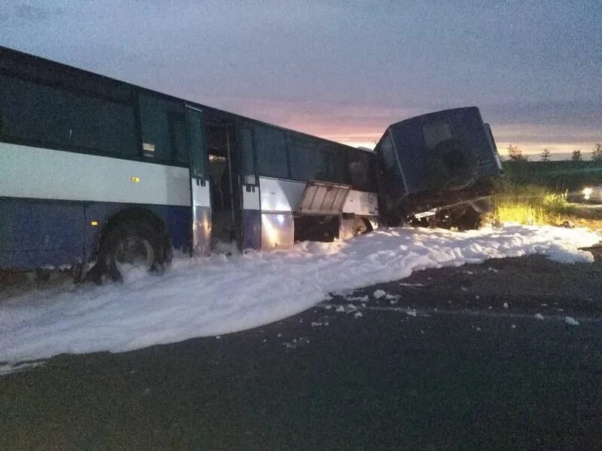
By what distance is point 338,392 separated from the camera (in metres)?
4.26

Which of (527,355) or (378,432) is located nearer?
(378,432)

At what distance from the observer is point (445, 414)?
3845mm

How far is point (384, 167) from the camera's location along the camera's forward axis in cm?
1739

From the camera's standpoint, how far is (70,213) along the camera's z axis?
24.3 ft

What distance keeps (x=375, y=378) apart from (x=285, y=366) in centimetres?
81

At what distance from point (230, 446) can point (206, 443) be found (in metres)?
0.16

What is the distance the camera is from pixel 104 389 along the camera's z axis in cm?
437

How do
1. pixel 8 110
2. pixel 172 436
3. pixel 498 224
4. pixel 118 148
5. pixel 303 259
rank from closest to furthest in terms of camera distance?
pixel 172 436, pixel 8 110, pixel 118 148, pixel 303 259, pixel 498 224

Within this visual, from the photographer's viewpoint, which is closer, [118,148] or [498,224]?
[118,148]

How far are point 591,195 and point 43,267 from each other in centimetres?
2822

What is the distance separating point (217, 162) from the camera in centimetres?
1243

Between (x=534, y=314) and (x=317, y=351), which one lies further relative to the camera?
(x=534, y=314)

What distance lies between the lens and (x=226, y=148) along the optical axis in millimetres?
11587

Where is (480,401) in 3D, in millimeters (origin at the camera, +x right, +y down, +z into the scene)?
(1291, 1266, 4058)

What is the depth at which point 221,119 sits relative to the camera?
11204 millimetres

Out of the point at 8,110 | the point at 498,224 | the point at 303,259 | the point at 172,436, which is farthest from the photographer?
the point at 498,224

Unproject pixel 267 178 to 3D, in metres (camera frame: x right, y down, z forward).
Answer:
(-0.72, -1.03, 12.29)

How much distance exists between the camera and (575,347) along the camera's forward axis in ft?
17.5

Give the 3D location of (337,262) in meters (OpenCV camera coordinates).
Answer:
(0.67, 0.67, 10.37)

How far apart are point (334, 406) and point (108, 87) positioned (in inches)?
241

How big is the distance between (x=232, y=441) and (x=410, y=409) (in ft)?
4.16

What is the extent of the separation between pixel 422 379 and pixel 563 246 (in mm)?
10184
